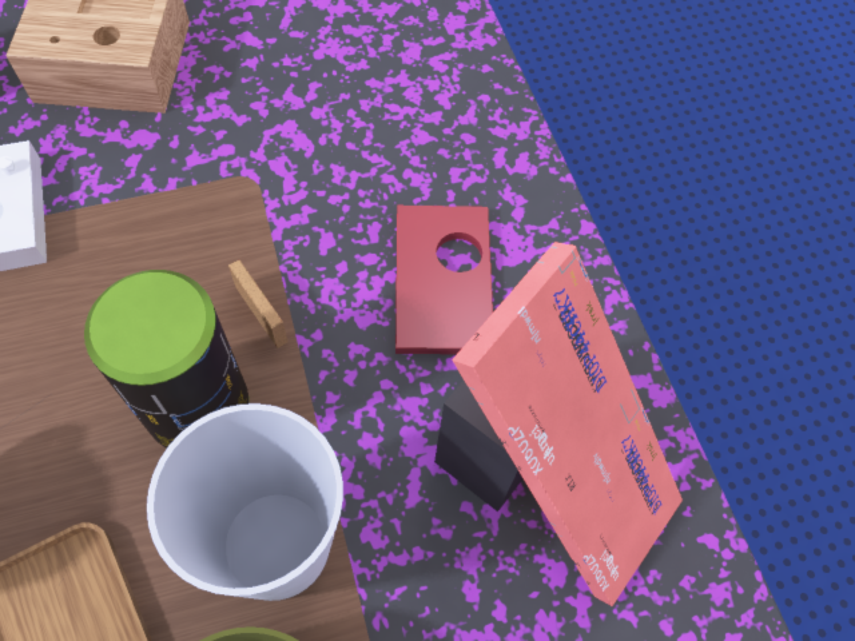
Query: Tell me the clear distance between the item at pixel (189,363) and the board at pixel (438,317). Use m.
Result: About 0.10 m
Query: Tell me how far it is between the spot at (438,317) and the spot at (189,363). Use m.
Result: About 0.19 m
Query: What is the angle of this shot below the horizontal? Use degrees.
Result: About 63°
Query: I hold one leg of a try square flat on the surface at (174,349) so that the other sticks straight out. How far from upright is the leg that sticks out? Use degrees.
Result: About 0°
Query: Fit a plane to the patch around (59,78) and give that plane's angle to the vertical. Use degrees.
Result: About 0°
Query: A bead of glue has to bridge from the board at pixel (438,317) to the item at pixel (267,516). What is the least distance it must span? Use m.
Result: About 0.11 m
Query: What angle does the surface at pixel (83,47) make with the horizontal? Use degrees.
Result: About 0°
